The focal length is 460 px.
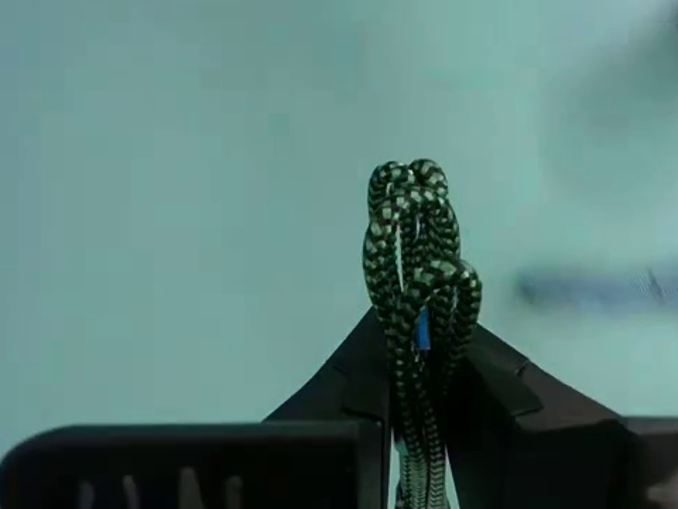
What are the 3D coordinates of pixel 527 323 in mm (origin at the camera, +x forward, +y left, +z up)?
(282, -120, -43)

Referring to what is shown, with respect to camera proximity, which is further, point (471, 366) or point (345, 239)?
point (345, 239)

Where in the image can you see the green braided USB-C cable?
(415, 269)

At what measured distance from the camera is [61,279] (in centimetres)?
30.8

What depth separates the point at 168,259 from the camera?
0.306 meters

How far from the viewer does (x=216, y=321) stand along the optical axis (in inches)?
11.63

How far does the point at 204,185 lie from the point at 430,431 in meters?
0.271

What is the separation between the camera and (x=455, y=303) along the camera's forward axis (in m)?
0.075

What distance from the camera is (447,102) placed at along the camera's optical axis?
321 millimetres

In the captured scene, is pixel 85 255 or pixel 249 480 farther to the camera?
pixel 85 255

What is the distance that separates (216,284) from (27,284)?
120mm

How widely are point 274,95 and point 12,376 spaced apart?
24.4 cm

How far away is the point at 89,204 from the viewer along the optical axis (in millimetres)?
318

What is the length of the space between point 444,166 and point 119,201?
21.9cm

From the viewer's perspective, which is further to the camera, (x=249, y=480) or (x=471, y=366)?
(x=471, y=366)

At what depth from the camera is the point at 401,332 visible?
75 mm

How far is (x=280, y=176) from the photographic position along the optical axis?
315 mm

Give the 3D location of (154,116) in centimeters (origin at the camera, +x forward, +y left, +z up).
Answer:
(33.0, 12.7, 9.6)
